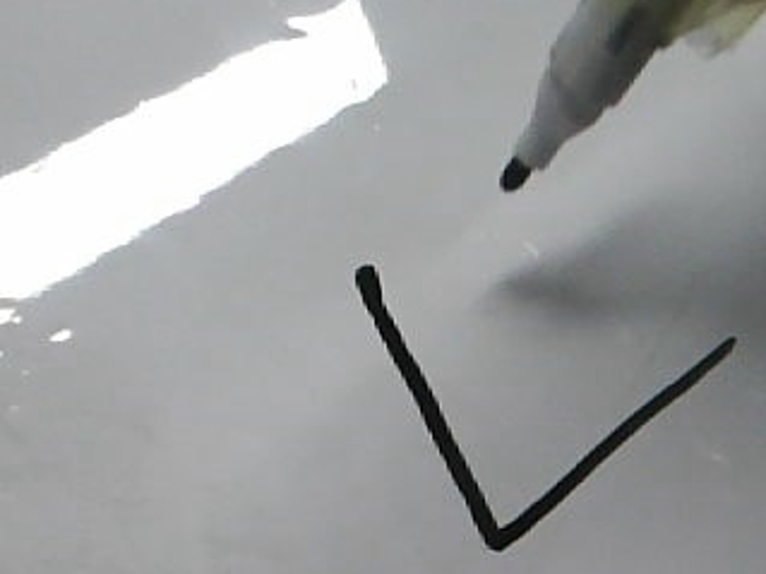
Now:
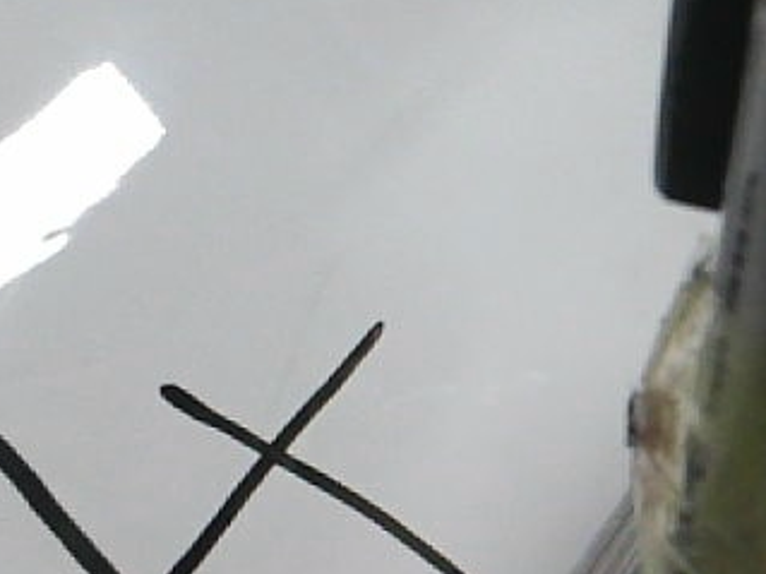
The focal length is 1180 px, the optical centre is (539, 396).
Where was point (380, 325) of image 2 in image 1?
[733, 340]
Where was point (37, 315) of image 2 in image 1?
[458, 261]
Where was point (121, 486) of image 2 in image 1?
[499, 426]
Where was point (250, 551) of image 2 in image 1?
[592, 511]
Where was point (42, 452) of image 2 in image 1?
[442, 380]
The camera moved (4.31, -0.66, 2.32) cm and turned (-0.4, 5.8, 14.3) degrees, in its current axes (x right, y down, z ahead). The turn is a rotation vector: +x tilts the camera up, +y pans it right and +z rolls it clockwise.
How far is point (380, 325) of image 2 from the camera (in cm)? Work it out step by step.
Match in image 1: (733, 340)
Lens distortion: small
With the camera's turn undone = (733, 340) rotated by (0.4, -5.8, -14.3) degrees = (593, 301)
Disparity in x = 593 − 380 = 213 px
Pixels from centre = 593 − 539 = 54 px
Depth = (focal length × move right − pixels from centre × move ahead) / disparity = (1180 × 4.31 − 54 × 2.32) / 213 = (5085.8 − 125.28) / 213 = 4960.52 / 213 = 23.3 cm
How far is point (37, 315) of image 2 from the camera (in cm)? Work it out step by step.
Match in image 1: (458, 261)
Lens distortion: small
With the camera's turn undone = (458, 261) rotated by (0.4, -5.8, -14.3) degrees = (305, 290)
Disparity in x = 305 − 37 = 268 px
Pixels from centre = 305 − 539 = -234 px
Depth = (focal length × move right − pixels from centre × move ahead) / disparity = (1180 × 4.31 − (-234) × 2.32) / 268 = (5085.8 − (-542.88)) / 268 = 5628.68 / 268 = 21.0 cm
